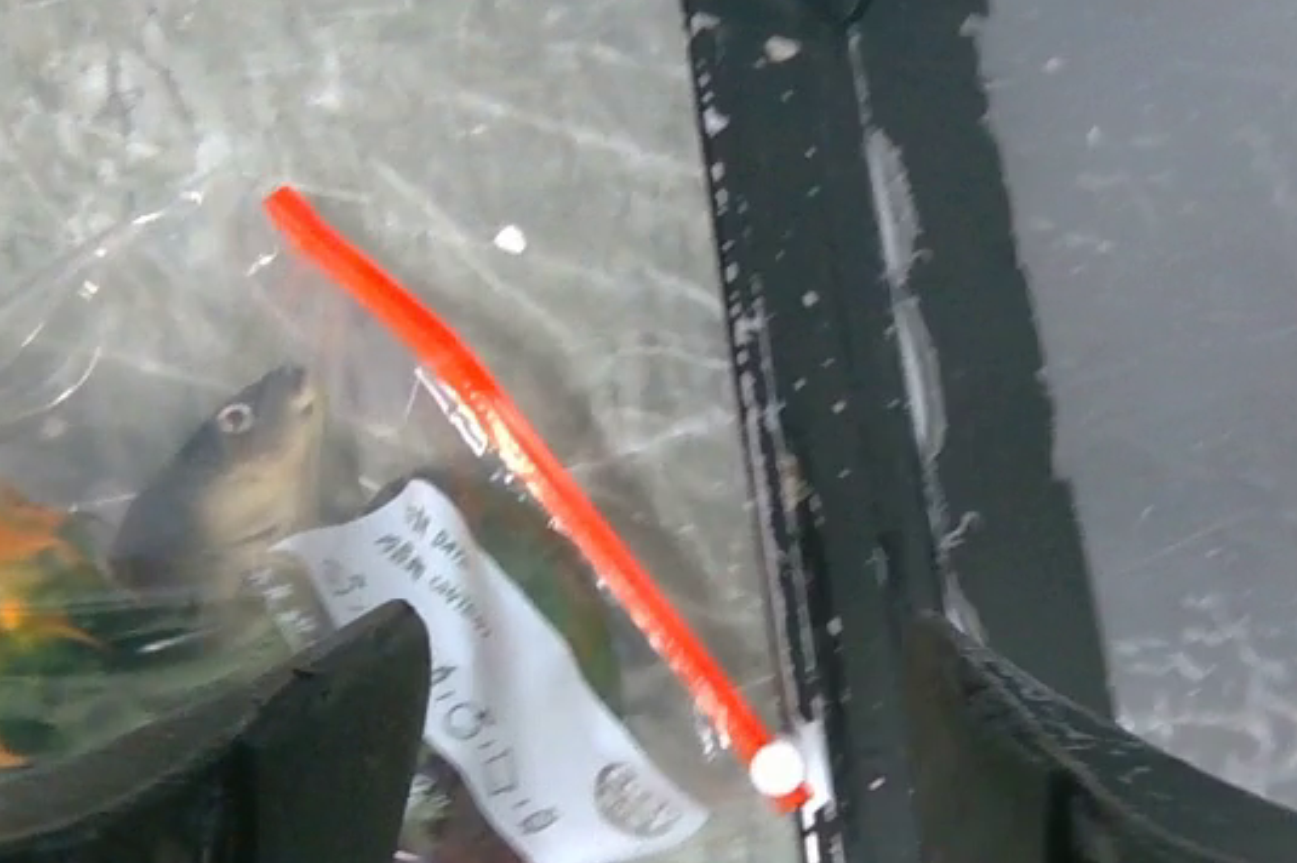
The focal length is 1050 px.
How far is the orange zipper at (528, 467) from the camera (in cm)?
35.4
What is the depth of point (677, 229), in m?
0.379
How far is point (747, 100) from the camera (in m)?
0.391
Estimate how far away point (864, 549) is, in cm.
36.6
